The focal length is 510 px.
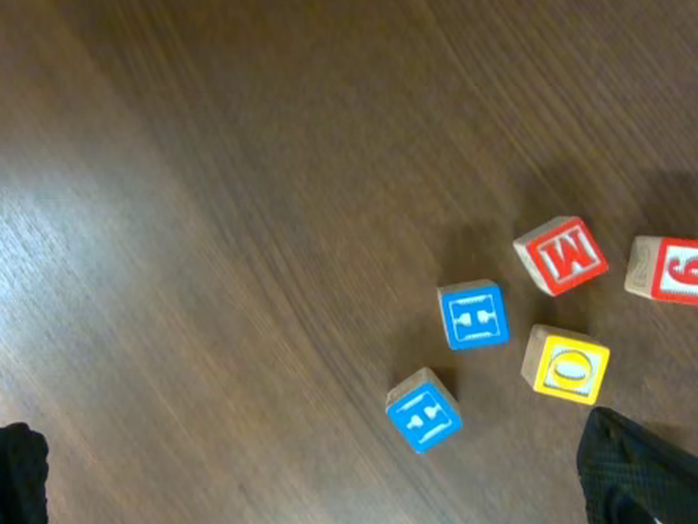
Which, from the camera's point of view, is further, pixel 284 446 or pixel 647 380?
pixel 284 446

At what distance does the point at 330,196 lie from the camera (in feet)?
1.002

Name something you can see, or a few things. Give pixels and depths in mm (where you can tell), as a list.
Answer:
- red numeral cube (681, 272): 257 mm
- yellow ring-marked cube (565, 364)

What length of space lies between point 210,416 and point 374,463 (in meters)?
0.109

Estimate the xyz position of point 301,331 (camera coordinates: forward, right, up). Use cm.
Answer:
(31.4, -3.0, -4.3)

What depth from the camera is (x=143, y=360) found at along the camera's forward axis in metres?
0.329

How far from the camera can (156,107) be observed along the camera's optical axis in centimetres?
31.4

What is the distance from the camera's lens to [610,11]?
0.280 metres

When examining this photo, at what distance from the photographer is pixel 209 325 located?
1.054ft

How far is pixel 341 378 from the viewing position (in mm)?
314

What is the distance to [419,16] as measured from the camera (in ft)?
0.955

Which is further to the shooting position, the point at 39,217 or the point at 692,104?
the point at 39,217

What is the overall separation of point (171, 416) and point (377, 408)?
137mm

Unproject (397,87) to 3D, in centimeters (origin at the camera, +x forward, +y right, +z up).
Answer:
(29.6, 2.7, 10.0)

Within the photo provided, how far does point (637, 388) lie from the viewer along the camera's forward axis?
29.3 centimetres

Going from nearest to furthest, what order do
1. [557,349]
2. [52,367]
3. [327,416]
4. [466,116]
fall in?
[557,349], [466,116], [327,416], [52,367]

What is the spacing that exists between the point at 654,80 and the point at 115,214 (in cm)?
32.1

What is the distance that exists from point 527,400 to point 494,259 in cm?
8.3
